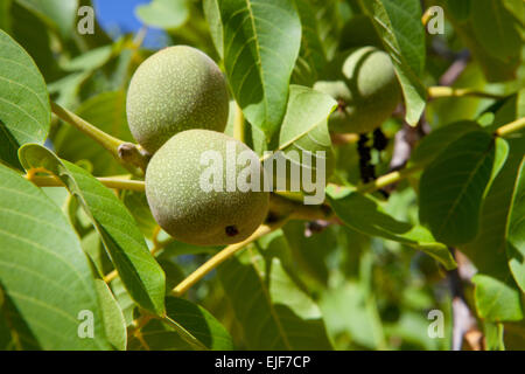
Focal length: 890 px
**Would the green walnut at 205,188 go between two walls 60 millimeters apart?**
yes

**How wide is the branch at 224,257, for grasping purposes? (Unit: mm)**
I'd say 4 millimeters.

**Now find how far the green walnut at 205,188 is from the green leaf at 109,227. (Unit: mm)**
Approximately 36 millimeters.

